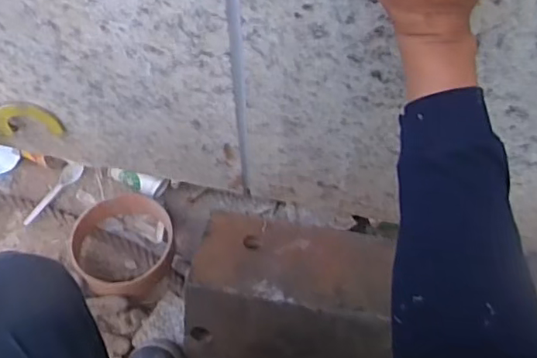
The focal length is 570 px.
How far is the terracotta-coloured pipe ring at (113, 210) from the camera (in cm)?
91.8
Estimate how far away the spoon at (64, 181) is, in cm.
100.4
